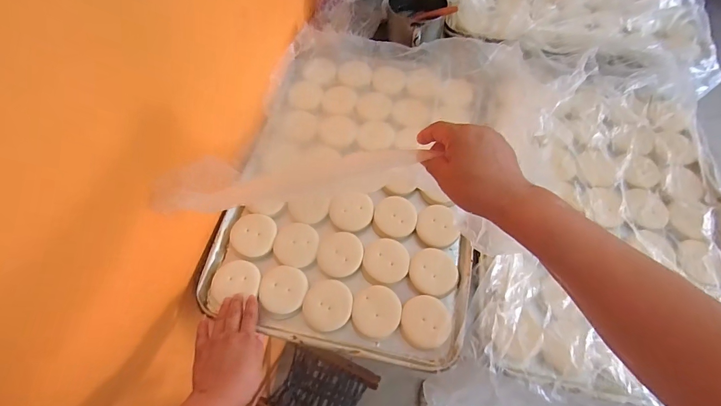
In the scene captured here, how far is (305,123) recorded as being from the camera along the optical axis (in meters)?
0.669

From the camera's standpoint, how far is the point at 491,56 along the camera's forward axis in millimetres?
662

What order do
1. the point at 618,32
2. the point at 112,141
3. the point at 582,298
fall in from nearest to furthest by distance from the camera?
the point at 582,298 → the point at 112,141 → the point at 618,32

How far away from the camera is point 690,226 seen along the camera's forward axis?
1.818 feet

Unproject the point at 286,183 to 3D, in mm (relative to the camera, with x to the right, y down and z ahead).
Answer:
(-129, -34, 615)

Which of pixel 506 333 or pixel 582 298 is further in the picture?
pixel 506 333

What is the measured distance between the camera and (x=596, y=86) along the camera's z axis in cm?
67.7

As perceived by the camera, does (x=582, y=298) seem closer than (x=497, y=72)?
Yes

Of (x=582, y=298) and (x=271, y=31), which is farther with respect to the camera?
(x=271, y=31)

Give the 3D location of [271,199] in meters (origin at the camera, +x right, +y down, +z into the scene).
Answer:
(-0.151, -0.006, 0.602)

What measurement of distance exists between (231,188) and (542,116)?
540mm

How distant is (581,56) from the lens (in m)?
0.674

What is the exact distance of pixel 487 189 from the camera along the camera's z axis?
0.986 ft

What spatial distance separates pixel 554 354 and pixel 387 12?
2.311 feet

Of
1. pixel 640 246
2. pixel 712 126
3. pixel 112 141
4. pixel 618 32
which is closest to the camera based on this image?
pixel 112 141

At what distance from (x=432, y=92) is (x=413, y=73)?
0.209ft

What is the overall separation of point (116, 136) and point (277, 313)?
303 millimetres

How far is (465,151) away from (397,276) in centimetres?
27.9

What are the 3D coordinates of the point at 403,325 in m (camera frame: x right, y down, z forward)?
(0.063, 0.179, 0.516)

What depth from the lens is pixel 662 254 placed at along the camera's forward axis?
21.33 inches

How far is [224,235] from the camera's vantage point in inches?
22.19

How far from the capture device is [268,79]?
24.22 inches

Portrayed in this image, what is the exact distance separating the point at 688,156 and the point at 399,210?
506 millimetres
